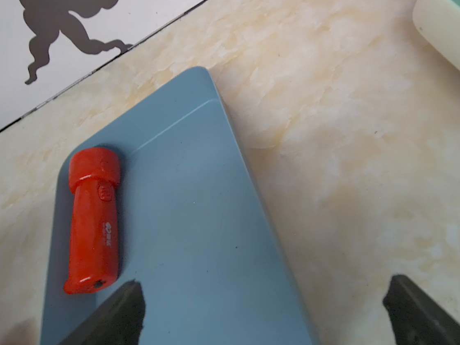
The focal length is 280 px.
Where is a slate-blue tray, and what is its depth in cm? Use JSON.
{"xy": [227, 334], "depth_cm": 18.9}
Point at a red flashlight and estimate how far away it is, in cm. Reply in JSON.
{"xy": [93, 173], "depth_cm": 27.0}
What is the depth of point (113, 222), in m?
0.26
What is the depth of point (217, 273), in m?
0.21
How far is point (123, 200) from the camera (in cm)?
28.5
